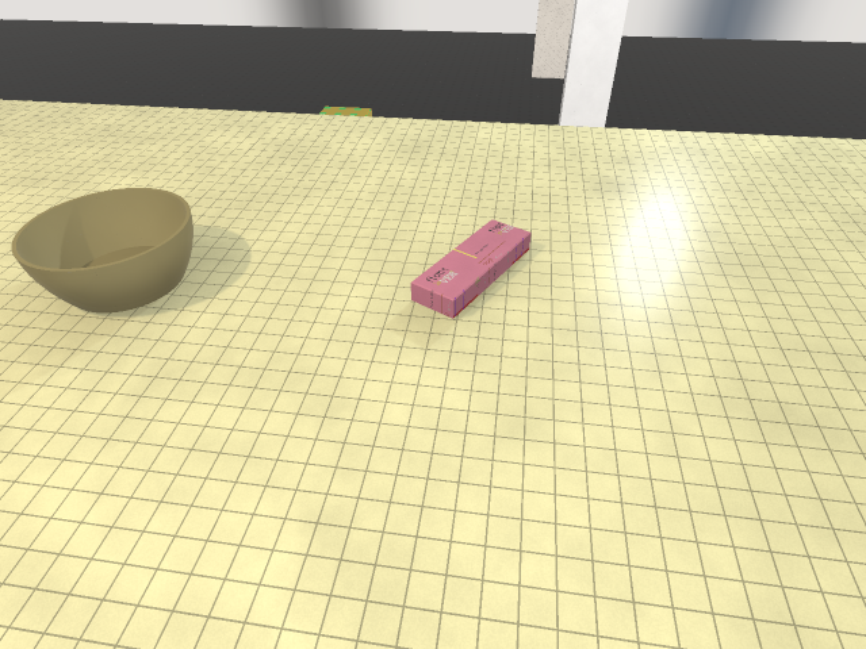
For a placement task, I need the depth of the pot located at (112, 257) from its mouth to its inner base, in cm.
3.7
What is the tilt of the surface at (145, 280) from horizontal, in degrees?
72
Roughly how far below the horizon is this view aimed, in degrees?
40
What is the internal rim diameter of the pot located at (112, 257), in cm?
9.6
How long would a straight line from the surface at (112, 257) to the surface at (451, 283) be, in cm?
23.7
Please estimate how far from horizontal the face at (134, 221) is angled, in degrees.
69
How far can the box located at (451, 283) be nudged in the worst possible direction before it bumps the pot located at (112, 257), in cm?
14.2
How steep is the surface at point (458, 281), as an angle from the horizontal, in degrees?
0
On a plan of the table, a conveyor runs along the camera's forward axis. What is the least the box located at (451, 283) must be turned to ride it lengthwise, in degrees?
37
